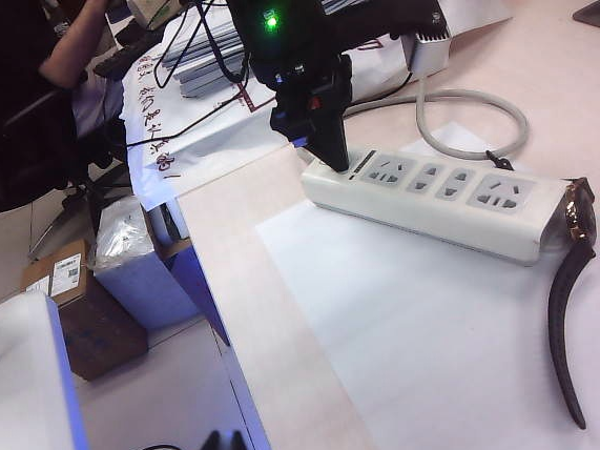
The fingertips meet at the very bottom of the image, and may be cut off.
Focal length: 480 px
so is the power strip seen at (468, 204) left of the tool tip or what
True or false?
Answer:
False.
Would you need to slide right to line up with the paper sheet seen at (428, 326)? True or false?
Answer:
True.
how far forward along the gripper's axis is the paper sheet seen at (428, 326) relative to the finger tips
Answer in cm.
Answer:
18.5 cm.
how far do the fingers have to go forward to get to the power strip seen at (468, 204)
Answer in cm.
Answer:
23.9 cm.
